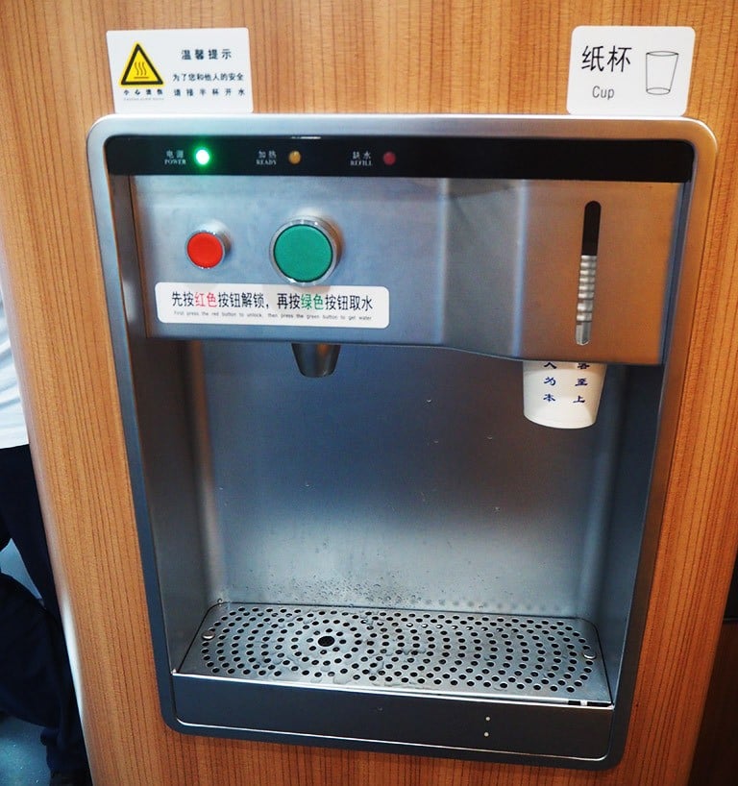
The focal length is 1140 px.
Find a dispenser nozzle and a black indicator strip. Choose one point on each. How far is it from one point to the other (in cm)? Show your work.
Dispenser nozzle: pixel (316, 358), depth: about 82.3 cm
Black indicator strip: pixel (404, 159), depth: about 72.5 cm
Offset in the image plane: about 13.8 cm
Depth offset = 82.3 - 72.5 = 9.8 cm
Straight-line distance = sqrt(offset in the image plane^2 + depth offset^2) = sqrt(13.8^2 + 9.8^2) = 16.9 cm
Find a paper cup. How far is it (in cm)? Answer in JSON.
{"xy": [562, 392], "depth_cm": 77.4}
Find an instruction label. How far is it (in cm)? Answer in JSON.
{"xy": [272, 305], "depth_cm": 76.3}
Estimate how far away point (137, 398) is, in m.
0.806
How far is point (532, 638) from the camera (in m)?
0.908
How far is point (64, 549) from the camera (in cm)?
86.2
